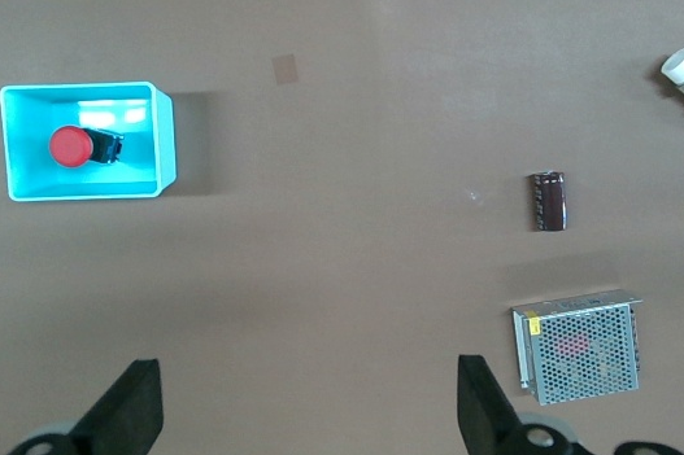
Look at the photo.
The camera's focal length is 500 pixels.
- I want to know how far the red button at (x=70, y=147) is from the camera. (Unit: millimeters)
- Approximately 460 millimeters.
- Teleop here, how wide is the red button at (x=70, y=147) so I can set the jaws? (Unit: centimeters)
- Close to 3.9 centimeters.
